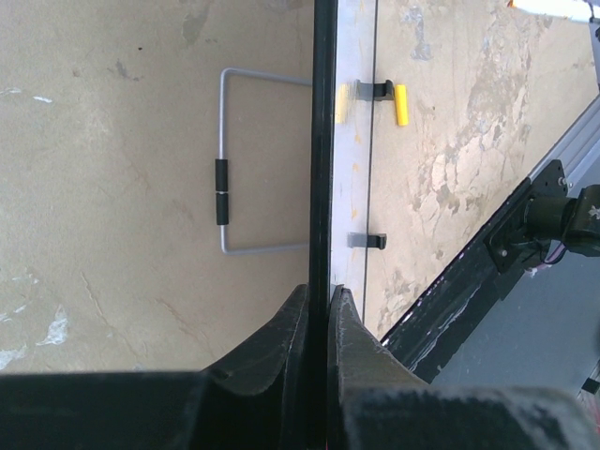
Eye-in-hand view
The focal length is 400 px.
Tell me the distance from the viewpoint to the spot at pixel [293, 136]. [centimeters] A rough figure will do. Close to 37 cm.
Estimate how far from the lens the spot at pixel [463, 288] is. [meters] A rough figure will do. The depth is 0.53 m.
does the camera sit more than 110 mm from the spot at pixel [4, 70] Yes
